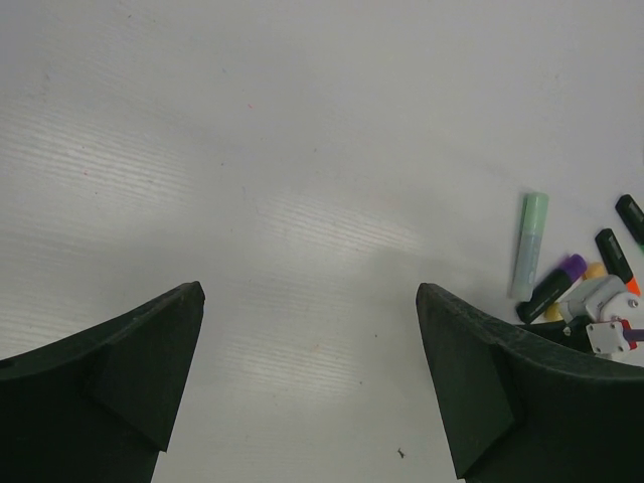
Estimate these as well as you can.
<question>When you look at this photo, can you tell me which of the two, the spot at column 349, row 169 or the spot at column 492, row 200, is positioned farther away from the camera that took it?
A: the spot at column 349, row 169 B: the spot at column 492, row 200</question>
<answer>B</answer>
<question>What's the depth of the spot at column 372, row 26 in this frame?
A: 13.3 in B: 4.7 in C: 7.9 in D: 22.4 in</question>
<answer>A</answer>
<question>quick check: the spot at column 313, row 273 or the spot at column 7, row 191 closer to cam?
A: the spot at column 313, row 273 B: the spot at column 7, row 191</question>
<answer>B</answer>
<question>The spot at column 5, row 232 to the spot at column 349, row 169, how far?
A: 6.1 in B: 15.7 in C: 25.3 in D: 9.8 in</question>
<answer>D</answer>
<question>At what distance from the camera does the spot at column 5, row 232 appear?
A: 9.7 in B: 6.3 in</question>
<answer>A</answer>
